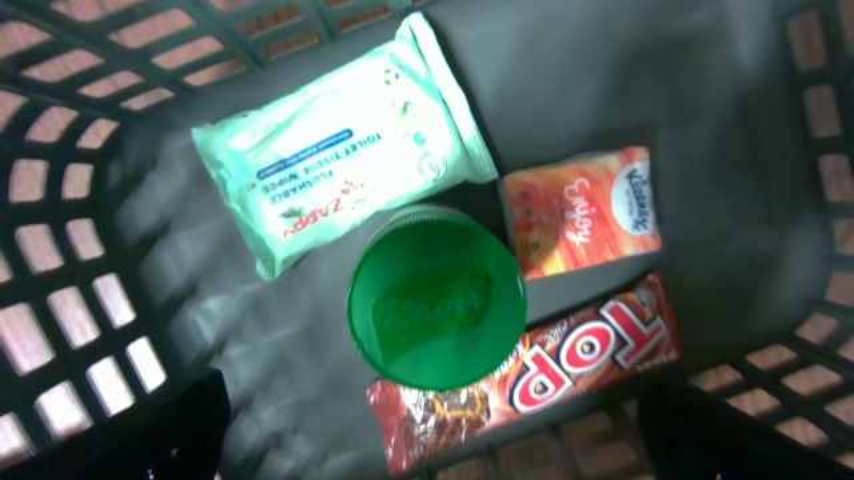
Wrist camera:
> If you were aiming the camera, would you swing it left or right to put the red-and-white packet located at (615, 339) dead centre?
right
> Which side of the pale green packet located at (366, 142) is the red-and-white packet located at (615, 339) on, right or left?
right
> If the orange packet located at (582, 226) and the pale green packet located at (366, 142) were packed in a box in reverse order from how the photo shows them, which side would the pale green packet located at (366, 142) be on, left or right?
right
> Tearing strips off a print of this image starting at its bottom, which of the orange packet located at (582, 226) or the red-and-white packet located at (615, 339) is torn away first?
the red-and-white packet
> After a horizontal flip (left swapped with right), which half of the image would the orange packet located at (582, 226) be in, right or left?
left
